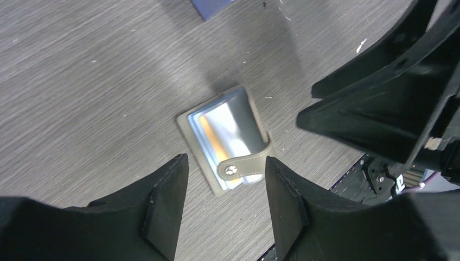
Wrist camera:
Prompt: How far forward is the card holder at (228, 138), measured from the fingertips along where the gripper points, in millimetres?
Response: 77 mm

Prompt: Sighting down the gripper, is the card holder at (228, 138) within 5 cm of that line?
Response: no

